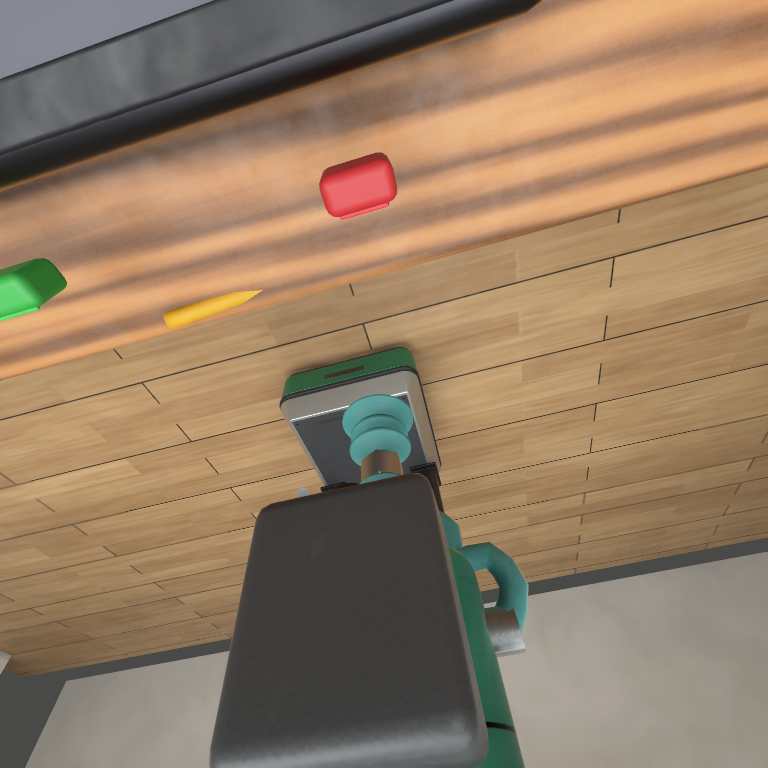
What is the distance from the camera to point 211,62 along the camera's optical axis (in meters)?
0.211

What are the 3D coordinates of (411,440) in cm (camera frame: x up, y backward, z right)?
(-19.8, -134.3, 9.6)

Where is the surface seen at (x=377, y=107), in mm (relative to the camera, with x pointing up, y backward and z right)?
(229, -317, -5)

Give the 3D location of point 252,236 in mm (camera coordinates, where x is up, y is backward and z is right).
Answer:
(143, -372, -128)

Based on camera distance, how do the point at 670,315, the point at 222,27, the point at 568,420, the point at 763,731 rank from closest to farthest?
the point at 222,27 < the point at 670,315 < the point at 568,420 < the point at 763,731

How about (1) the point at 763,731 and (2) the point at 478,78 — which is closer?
(2) the point at 478,78

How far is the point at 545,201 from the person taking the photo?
1.219 feet

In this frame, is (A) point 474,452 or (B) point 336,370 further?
(A) point 474,452

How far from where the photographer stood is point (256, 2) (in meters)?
0.198

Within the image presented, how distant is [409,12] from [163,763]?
3.944 m

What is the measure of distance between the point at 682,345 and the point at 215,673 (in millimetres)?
3700

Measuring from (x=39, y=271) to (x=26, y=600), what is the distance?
122.64 inches

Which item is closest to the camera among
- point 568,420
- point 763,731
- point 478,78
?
point 478,78

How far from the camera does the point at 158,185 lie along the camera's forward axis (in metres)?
0.340

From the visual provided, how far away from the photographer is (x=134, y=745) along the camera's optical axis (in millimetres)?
2708

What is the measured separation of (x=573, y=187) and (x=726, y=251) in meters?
1.328

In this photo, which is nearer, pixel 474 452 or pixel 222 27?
pixel 222 27

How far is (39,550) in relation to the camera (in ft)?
6.615

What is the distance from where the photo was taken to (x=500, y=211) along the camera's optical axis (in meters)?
0.374

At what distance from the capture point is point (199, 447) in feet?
5.376

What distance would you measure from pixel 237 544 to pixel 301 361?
130.3 cm

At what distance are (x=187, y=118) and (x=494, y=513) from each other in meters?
2.193

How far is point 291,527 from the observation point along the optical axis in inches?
2.48
